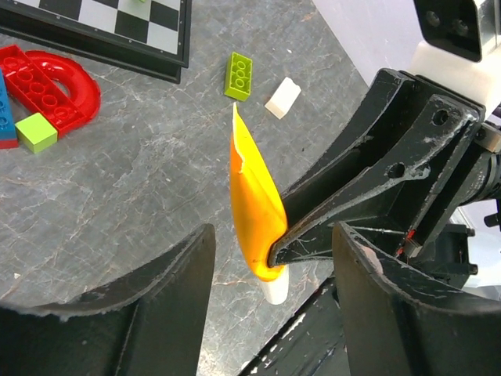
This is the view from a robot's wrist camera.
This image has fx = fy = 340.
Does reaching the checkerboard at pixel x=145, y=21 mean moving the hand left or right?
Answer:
left
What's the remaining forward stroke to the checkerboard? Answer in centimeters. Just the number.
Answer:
33.5
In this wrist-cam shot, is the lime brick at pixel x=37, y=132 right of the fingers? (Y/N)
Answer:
N
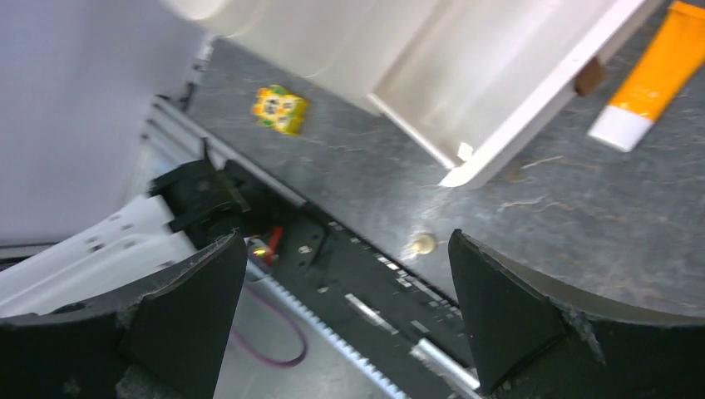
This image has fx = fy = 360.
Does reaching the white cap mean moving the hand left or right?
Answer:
right
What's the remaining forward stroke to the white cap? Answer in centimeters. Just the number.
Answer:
14.6
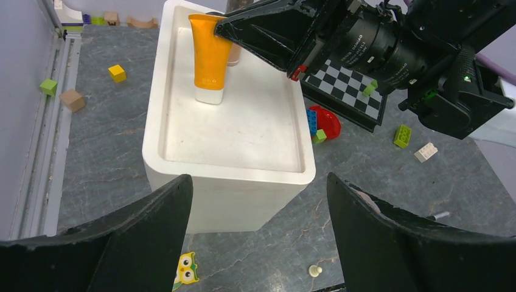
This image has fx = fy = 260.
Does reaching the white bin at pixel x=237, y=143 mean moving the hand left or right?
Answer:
left
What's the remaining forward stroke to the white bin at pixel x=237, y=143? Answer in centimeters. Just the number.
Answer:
12.8
